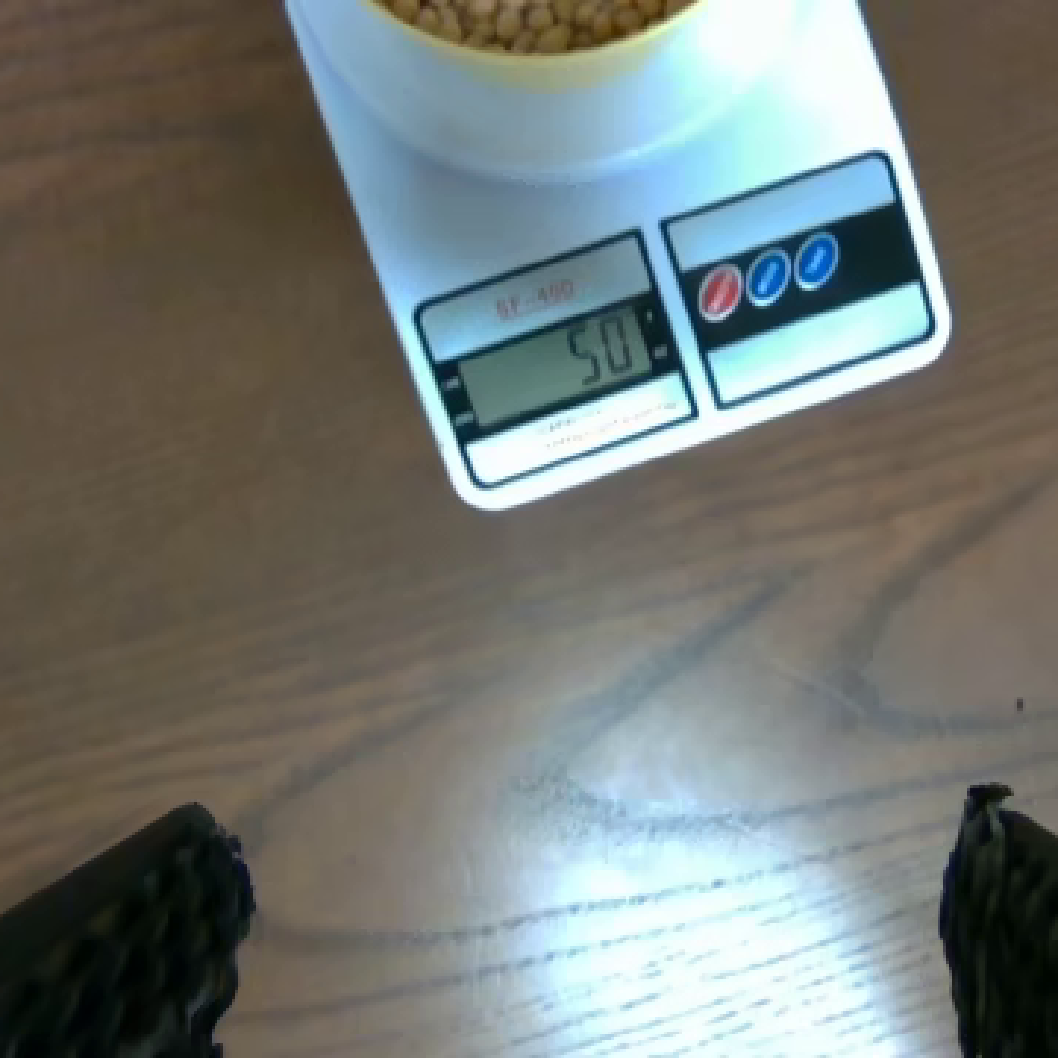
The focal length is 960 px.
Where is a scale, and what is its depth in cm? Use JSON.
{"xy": [639, 307], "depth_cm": 26.9}
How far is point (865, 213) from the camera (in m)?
0.269
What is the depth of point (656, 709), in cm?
29.2
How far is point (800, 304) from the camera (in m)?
0.271
